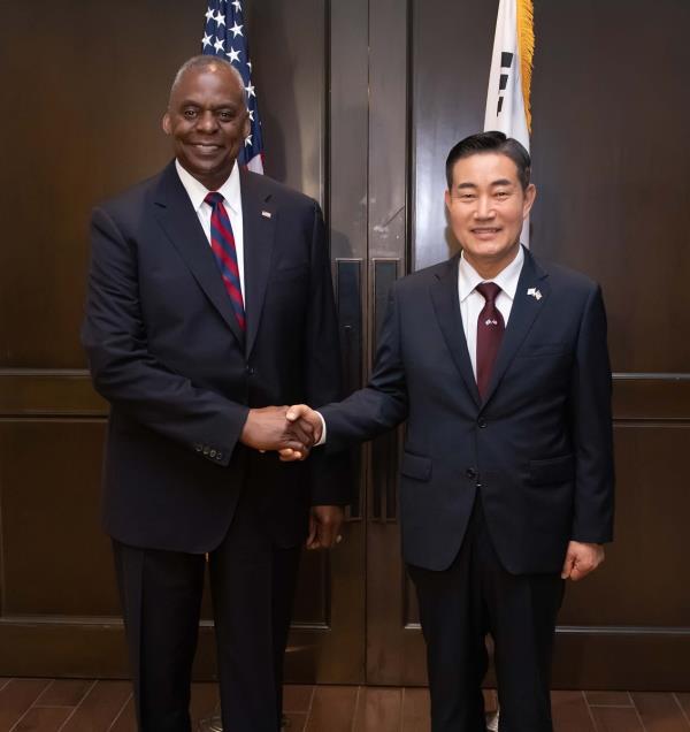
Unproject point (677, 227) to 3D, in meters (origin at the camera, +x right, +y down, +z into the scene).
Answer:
(1.01, -0.42, 2.98)

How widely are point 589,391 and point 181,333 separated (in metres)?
0.90

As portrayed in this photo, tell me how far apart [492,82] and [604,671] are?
73.3 inches

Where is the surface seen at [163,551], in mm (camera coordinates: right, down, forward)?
(-411, 421, 2227)

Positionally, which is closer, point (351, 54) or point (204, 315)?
point (204, 315)

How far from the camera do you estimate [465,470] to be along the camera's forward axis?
213 cm

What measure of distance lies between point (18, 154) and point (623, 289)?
1922mm

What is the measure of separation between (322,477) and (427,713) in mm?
1069

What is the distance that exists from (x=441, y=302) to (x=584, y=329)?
1.06ft

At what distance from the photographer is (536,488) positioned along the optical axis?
2.13m

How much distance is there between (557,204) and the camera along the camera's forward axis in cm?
299

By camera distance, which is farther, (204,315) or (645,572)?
(645,572)

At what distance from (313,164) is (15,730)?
6.22 ft

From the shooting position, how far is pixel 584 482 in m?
2.15

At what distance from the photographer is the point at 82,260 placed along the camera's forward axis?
3098mm

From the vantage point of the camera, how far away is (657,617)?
312 centimetres

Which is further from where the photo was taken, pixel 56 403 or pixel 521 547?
pixel 56 403

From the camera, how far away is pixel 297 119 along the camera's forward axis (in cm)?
300

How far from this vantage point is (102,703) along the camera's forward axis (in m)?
3.07

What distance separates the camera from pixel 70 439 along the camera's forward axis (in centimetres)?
317

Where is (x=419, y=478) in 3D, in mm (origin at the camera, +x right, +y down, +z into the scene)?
(165, 249, 2180)
